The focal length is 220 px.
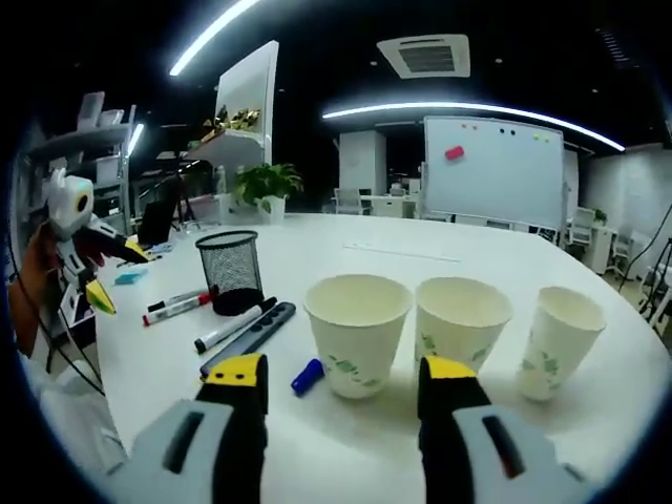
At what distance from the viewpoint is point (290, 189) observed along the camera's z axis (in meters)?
1.055

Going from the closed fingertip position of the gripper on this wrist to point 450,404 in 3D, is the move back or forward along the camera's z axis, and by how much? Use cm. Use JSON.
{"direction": "back", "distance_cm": 7.2}

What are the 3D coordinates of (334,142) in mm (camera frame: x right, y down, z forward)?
(-321, -3021, 5519)

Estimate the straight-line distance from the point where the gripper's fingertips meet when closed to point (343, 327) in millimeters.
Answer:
23

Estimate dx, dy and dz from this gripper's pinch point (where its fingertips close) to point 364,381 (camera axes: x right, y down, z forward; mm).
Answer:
(2, 34, 7)

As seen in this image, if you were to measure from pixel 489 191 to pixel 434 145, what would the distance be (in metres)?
0.415

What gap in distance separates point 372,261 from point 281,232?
0.455 meters

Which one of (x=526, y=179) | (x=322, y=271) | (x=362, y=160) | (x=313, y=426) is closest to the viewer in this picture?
(x=313, y=426)

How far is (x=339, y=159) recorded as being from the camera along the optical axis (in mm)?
5614

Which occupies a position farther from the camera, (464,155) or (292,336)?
(464,155)

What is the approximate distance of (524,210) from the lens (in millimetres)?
921

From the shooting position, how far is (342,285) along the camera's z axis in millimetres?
174

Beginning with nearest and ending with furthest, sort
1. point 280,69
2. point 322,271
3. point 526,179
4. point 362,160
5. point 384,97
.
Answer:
point 322,271, point 526,179, point 280,69, point 384,97, point 362,160

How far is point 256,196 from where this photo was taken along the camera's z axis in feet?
3.214

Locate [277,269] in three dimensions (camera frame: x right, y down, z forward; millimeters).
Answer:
(-137, 33, 430)

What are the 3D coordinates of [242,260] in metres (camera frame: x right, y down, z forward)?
(-0.128, 0.010, 0.252)

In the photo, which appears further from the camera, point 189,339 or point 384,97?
point 384,97

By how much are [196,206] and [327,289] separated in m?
1.306

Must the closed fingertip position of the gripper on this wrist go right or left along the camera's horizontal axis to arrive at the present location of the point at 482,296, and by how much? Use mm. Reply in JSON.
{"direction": "right", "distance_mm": 94}

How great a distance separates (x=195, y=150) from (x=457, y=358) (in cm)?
168.0

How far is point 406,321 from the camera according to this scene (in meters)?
0.254

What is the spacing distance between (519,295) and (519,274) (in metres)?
0.115

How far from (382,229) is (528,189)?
0.913 metres

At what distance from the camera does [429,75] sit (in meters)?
1.973

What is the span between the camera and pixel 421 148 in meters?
5.088

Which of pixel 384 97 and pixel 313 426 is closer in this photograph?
pixel 313 426

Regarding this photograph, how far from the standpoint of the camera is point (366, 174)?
542.5 cm
